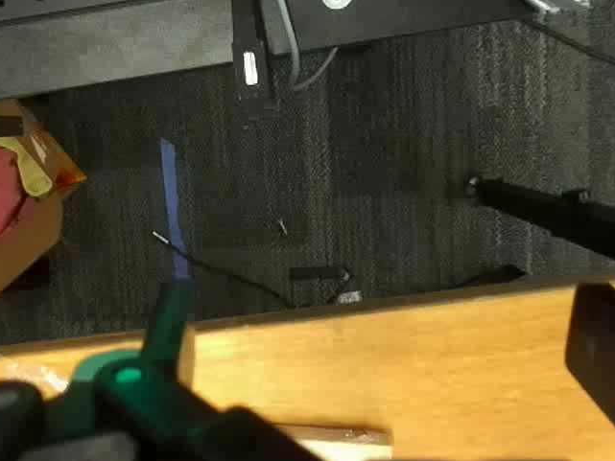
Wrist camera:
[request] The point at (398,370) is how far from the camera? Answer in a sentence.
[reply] From the viewpoint of this photo, the point at (398,370) is 352 millimetres away.
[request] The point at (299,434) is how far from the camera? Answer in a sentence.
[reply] From the viewpoint of this photo, the point at (299,434) is 349 millimetres away.
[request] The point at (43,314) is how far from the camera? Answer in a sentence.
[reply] From the viewpoint of this photo, the point at (43,314) is 1243 millimetres away.
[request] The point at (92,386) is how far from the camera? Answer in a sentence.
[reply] From the viewpoint of this photo, the point at (92,386) is 112 millimetres away.
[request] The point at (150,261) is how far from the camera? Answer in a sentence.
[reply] From the viewpoint of this photo, the point at (150,261) is 1226 millimetres away.
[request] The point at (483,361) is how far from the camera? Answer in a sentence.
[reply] From the viewpoint of this photo, the point at (483,361) is 353 millimetres away.
